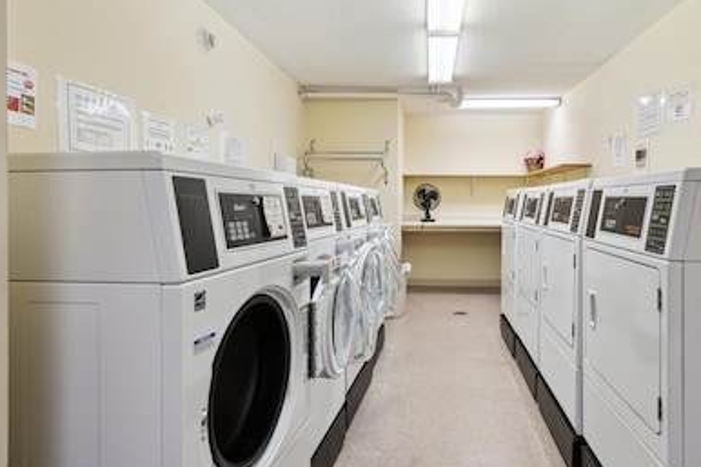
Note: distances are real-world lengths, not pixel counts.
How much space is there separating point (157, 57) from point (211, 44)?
60cm

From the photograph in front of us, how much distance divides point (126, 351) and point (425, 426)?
192cm

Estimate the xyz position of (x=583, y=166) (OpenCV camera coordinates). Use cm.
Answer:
(230, -66, 387)

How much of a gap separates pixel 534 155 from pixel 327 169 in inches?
108

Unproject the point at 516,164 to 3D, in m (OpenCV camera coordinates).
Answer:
(2.32, -0.96, 5.59)

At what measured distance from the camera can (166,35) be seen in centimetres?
241

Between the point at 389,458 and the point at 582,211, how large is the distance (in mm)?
1499

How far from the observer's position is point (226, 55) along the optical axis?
3.09 metres

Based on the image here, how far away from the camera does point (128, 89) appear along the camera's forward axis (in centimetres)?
214

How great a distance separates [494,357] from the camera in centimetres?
340

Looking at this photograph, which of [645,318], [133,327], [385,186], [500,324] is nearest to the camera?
[133,327]

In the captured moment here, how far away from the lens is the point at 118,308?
97 centimetres

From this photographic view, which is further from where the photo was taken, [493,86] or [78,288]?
[493,86]

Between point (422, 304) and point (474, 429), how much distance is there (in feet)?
9.35

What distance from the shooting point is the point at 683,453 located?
3.55 feet

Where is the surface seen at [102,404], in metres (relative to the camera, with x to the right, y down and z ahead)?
(-0.49, 0.34, 0.99)

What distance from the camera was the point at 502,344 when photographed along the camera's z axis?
3673 mm

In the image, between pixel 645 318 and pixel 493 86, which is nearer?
pixel 645 318

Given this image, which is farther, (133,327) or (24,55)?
(24,55)

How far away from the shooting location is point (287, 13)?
2844mm

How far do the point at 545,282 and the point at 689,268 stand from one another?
1281mm

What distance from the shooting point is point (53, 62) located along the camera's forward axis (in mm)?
1742

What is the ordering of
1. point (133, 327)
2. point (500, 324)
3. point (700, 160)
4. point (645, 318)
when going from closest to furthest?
1. point (133, 327)
2. point (645, 318)
3. point (700, 160)
4. point (500, 324)
